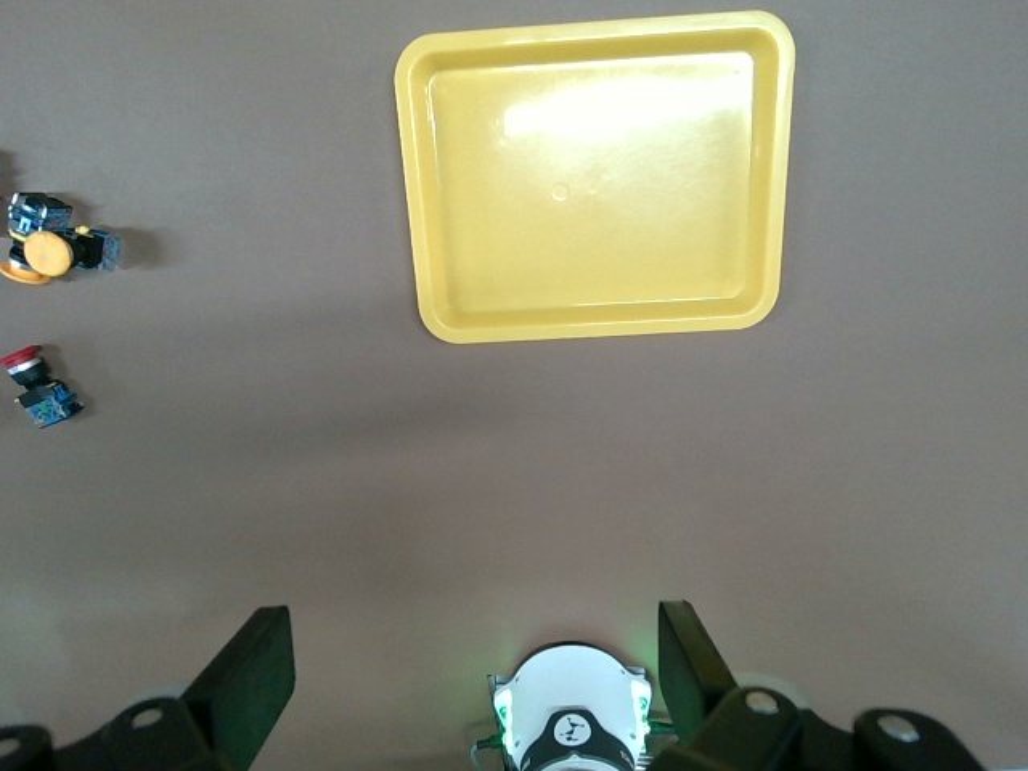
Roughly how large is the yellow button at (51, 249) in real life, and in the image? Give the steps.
True size ≈ 3.6 cm
Opposite edges: (33, 268), (62, 239)
Size in the image = √((62 − 33)² + (268 − 239)²) = 41 px
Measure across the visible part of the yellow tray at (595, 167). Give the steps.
True size ≈ 33.2 cm
Opposite edges: (407, 192), (785, 167)
Size in the image = √((785 − 407)² + (192 − 167)²) = 379 px
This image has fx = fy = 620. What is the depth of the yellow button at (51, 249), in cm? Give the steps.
Distance = focal length × true size / size in the image = 620 × 3.6 / 41 = 54.4 cm
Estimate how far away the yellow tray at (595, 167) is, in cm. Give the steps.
Distance = focal length × true size / size in the image = 620 × 33.2 / 379 = 54.3 cm
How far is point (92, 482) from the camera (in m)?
0.68
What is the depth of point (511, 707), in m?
0.72
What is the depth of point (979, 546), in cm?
67.1
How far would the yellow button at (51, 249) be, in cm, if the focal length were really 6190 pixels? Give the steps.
Distance = focal length × true size / size in the image = 6190 × 3.6 / 41 = 543.5 cm
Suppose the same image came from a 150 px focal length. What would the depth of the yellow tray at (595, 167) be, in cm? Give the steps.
Distance = focal length × true size / size in the image = 150 × 33.2 / 379 = 13.1 cm
